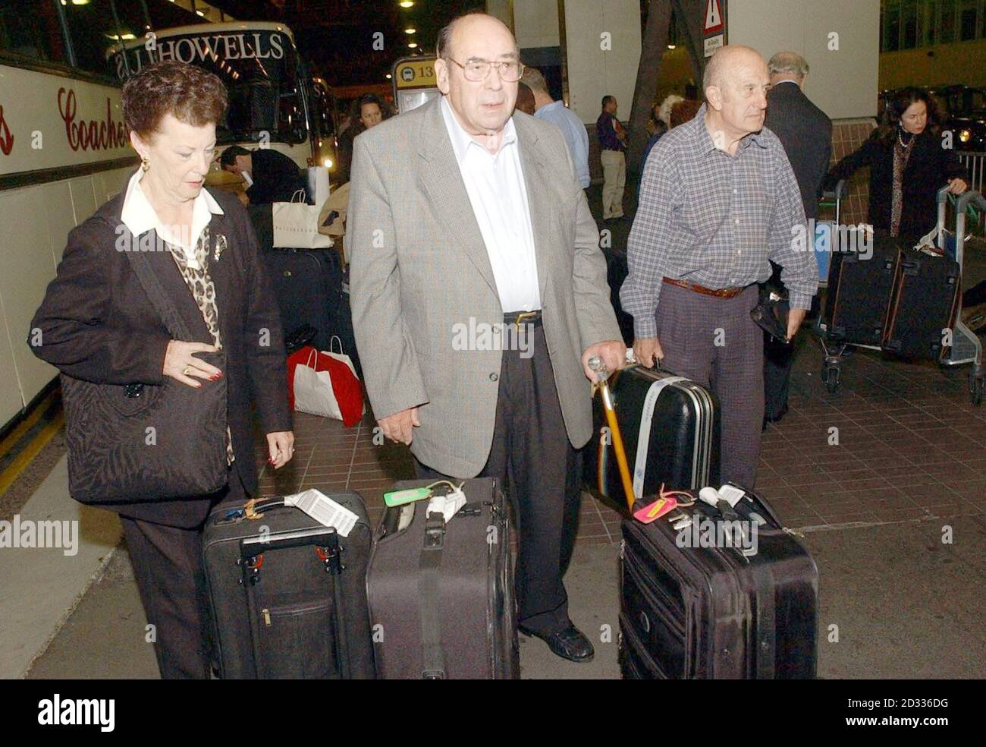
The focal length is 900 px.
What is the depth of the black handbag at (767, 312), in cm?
394.1
